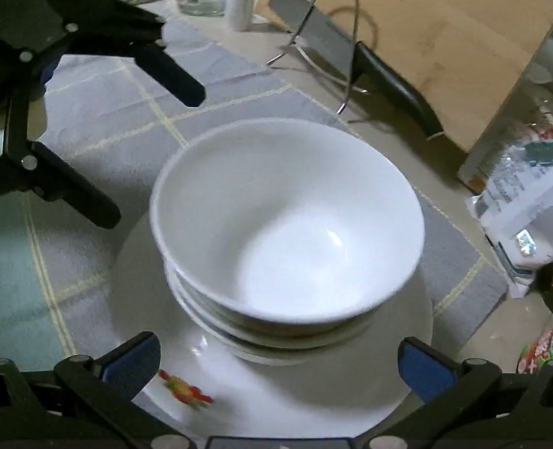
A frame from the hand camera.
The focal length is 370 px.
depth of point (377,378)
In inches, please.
Looks like 7.1 inches.
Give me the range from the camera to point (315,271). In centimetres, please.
It's roughly 17.1 centimetres from the lens.
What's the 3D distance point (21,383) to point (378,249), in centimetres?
They're about 14.6 centimetres apart.
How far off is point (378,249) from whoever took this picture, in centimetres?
It's 16.2 centimetres away.
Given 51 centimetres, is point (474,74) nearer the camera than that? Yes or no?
yes
